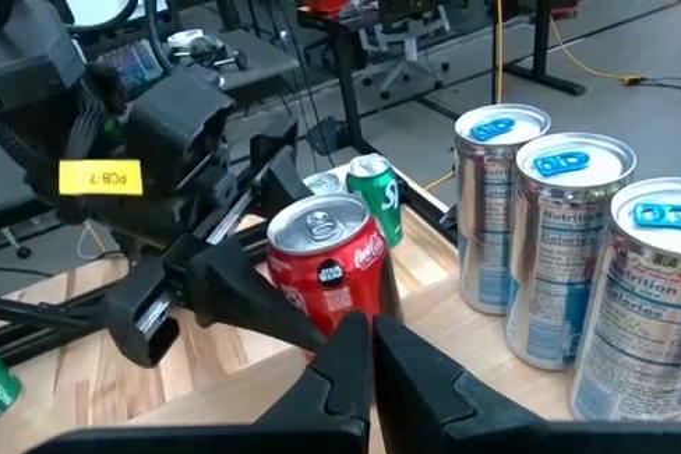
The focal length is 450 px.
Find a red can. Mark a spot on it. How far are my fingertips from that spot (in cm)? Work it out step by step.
Where the fingertips would meet: pixel (380, 327), depth ≈ 10.9 cm
Red can: pixel (330, 250), depth ≈ 20.9 cm
Forward = object depth - fingertip depth = 20.9 - 10.9 = 10.0 cm
Right of the fingertips ≈ -1.4 cm
Down from the fingertips ≈ -1.8 cm
Total distance = sqrt(forward^2 + right^2 + down^2) = sqrt(10.0^2 + (-1.4)^2 + (-1.8)^2) = 10.3 cm
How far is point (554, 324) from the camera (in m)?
0.25
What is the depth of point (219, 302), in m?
0.23
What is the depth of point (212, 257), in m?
0.23
